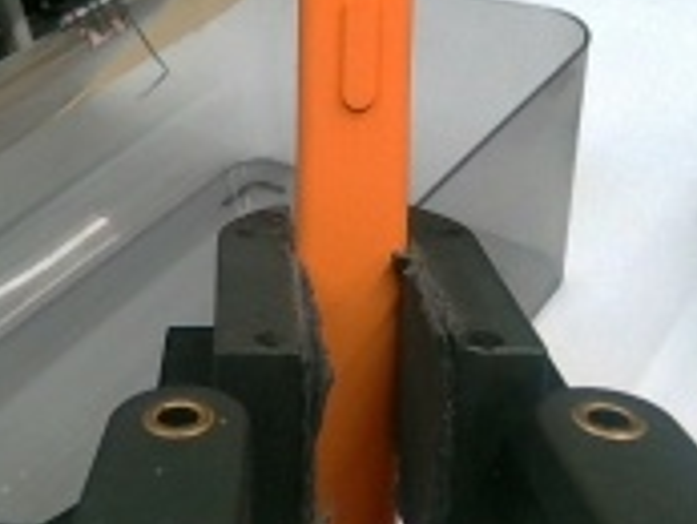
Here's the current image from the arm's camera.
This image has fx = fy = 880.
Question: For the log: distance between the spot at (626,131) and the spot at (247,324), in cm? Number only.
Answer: 36.1

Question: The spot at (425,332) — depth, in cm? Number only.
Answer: 8.5

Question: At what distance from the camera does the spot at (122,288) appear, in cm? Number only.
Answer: 34.7

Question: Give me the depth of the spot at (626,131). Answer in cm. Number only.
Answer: 41.0

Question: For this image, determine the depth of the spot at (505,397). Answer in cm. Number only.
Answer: 7.9

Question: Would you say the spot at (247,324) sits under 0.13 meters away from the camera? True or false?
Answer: True.

